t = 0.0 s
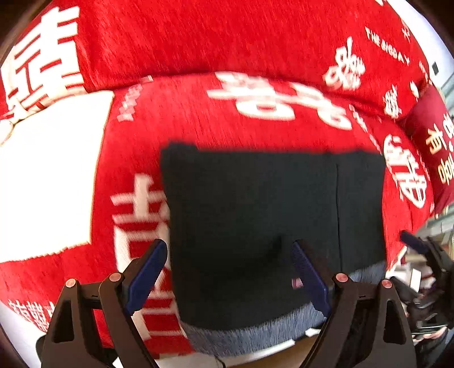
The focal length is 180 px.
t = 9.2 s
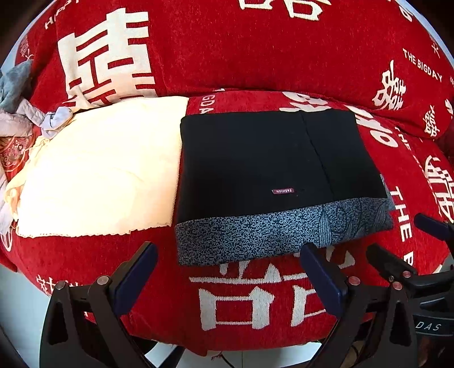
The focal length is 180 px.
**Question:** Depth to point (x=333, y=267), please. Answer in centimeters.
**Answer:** Somewhere near 7.3 cm.

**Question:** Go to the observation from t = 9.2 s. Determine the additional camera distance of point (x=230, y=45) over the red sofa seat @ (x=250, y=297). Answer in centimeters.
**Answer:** Point (x=230, y=45) is 11.5 cm farther back.

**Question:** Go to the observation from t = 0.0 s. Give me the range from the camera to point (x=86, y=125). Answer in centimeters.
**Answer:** Estimated at 22.4 cm.

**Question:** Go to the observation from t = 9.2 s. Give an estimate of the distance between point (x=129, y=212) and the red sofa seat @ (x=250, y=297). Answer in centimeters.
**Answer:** 18.7 cm

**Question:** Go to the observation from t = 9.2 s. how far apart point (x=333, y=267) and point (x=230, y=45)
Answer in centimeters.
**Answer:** Close to 41.4 cm.

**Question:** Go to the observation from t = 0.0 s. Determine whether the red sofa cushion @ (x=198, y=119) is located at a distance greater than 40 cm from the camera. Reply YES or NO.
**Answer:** NO.

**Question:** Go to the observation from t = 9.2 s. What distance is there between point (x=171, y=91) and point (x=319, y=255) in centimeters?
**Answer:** 44.6 cm or so.

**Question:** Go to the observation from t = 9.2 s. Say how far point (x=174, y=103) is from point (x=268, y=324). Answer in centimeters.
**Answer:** Estimated: 42.8 cm.

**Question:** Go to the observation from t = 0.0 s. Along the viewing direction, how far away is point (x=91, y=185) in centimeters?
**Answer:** Looks like 18.9 cm.

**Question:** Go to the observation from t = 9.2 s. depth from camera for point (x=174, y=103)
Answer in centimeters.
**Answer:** It's roughly 34.2 cm from the lens.

